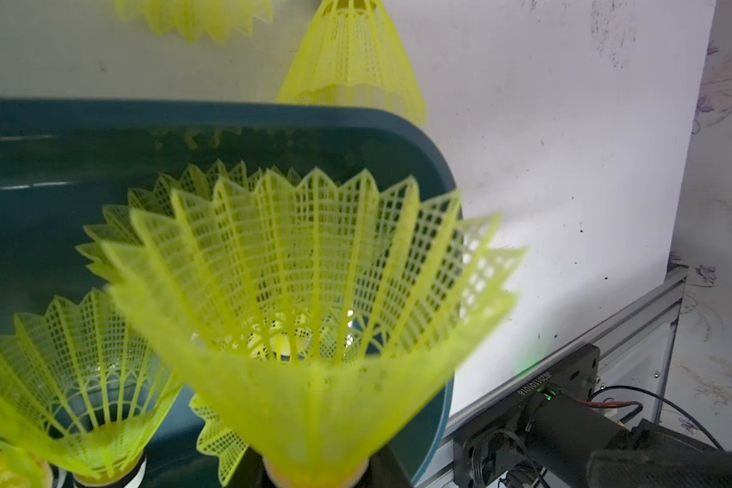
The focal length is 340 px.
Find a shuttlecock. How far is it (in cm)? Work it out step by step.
Location: (78, 394)
Opposite edges: (14, 334), (148, 442)
Size in the image = sqrt((148 - 14)**2 + (442 - 334)**2) = 172 px
Actual size ~ 6.2 cm
Distance = focal length * actual size / size in the image = 340 * 6.2 / 172 = 12.3 cm
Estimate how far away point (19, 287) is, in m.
0.12
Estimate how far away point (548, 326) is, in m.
0.31
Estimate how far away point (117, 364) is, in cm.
13.7
